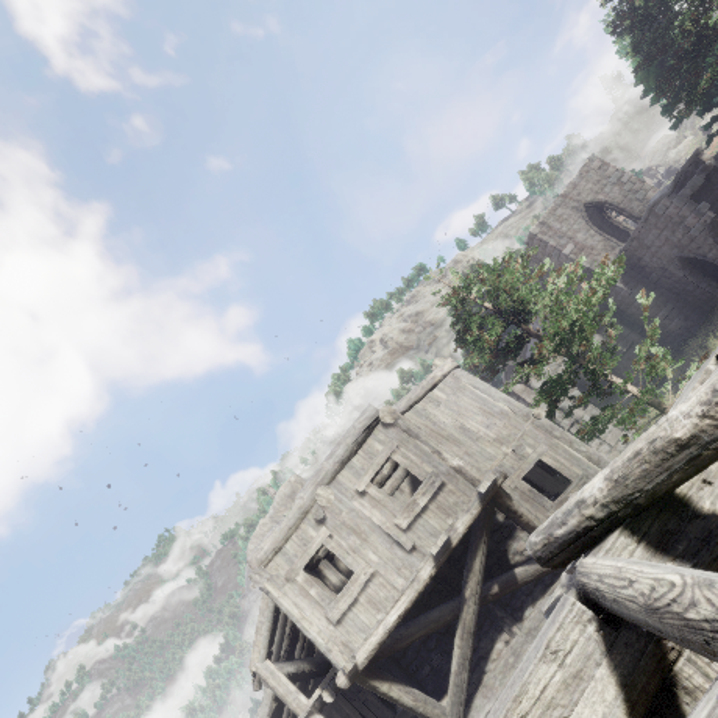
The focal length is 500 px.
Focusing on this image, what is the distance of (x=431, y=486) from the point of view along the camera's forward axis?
1033cm

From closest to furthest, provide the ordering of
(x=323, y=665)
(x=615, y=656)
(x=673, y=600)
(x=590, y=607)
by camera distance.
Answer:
(x=673, y=600)
(x=615, y=656)
(x=590, y=607)
(x=323, y=665)

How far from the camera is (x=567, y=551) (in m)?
4.52

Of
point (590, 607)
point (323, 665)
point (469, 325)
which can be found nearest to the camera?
point (590, 607)

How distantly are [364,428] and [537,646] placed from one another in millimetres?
7342

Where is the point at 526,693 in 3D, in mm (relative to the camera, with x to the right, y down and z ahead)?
(1324, 2630, 3730)

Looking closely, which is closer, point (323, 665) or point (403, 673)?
point (403, 673)

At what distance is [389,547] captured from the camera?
10.2m

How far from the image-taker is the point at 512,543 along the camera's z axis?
11.7m

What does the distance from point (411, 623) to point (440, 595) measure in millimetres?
1653

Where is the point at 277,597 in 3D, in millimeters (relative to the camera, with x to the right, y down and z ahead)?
(-1701, 5063, 10379)

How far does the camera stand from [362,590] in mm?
10097

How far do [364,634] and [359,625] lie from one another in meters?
0.20

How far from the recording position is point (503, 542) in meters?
11.7

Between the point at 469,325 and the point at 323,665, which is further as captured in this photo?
the point at 469,325

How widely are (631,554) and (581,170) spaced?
28852 mm

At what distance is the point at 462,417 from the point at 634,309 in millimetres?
18585

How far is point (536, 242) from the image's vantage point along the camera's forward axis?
27.8 m

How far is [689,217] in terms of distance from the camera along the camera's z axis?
2066 centimetres

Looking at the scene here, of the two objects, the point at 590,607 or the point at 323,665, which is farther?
the point at 323,665

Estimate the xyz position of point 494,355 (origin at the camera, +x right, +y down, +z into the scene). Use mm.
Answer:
(4272, -75, 15493)

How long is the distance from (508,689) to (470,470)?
6.45 m

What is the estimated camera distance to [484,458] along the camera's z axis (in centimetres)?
1256
